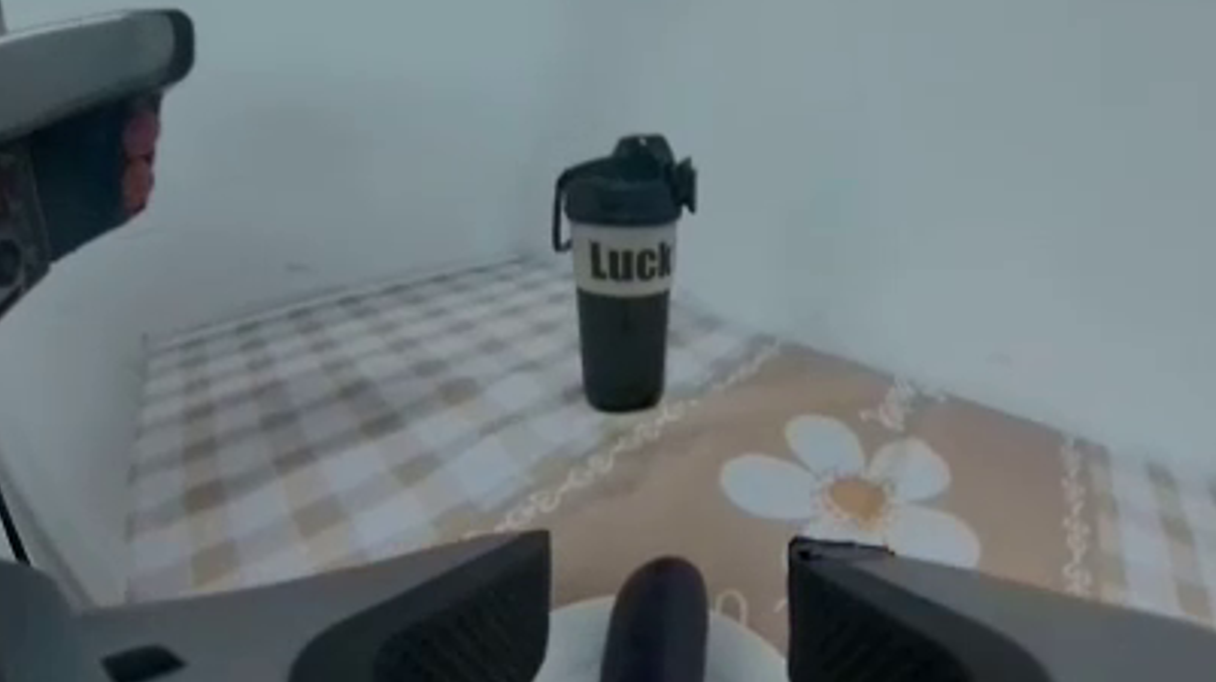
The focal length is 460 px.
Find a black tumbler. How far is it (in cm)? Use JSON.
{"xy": [620, 204], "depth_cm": 30.7}
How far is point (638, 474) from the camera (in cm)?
31.5
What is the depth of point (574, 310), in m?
0.614
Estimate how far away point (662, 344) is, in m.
0.379
